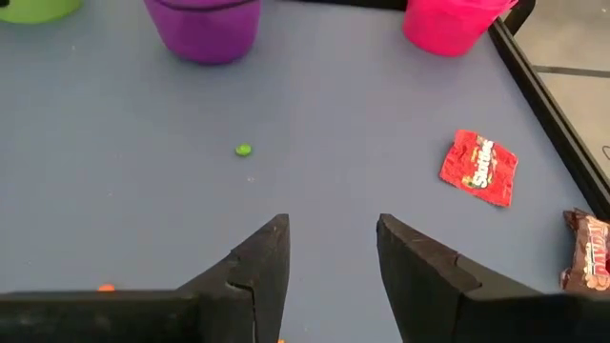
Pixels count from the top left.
Measured sideways from the fingers, the position of the red candy is 6.9 in to the right.
The fingertips would come level with the red candy after a forward move of 8.5 in.
For the fingertips to be even with the brown candy bar at pixel (585, 277), the arm must advance 4.8 in.
On the wrist cam picture, the brown candy bar at pixel (585, 277) is away from where the fingers aim, vertically, by 4.9 in down.
